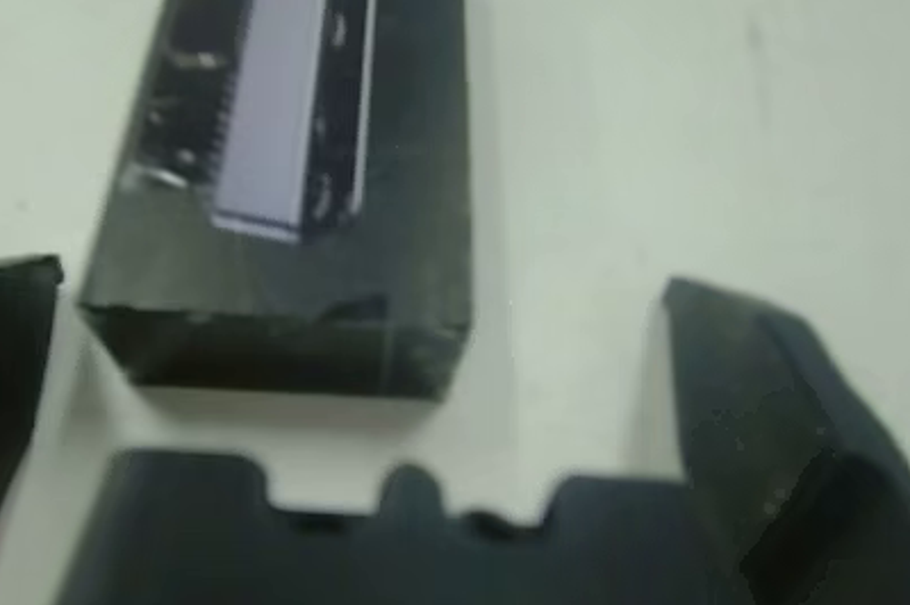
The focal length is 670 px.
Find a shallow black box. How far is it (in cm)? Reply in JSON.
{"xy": [340, 292], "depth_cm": 9.4}
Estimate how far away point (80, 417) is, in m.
0.111
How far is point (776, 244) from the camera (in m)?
0.128
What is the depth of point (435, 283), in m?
0.095
